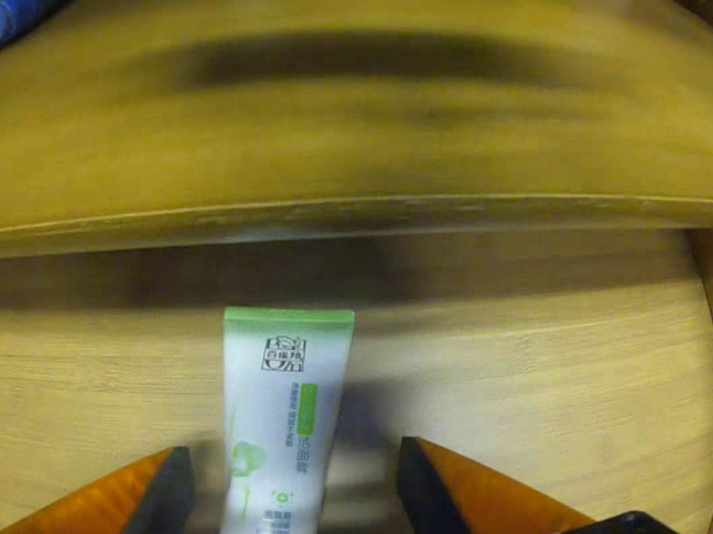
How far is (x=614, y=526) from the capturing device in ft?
0.22

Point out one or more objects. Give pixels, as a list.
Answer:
- white-and-green tube [281, 454]
- worktop [294, 145]

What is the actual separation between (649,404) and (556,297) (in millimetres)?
66

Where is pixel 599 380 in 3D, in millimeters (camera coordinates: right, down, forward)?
(92, 46, 141)

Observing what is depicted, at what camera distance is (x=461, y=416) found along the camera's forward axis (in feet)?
0.44

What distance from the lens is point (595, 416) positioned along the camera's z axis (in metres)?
0.14

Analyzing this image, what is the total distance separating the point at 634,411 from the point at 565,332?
49 mm

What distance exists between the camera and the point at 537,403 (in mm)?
137

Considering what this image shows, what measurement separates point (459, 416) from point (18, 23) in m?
0.24

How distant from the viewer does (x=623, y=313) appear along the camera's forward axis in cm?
15.1

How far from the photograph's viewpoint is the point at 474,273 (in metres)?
0.15

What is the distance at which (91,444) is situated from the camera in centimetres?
12.4

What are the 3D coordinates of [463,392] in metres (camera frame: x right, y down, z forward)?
(0.037, 0.047, 0.138)

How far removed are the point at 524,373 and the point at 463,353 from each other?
0.079 feet

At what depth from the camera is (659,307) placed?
15.3 cm
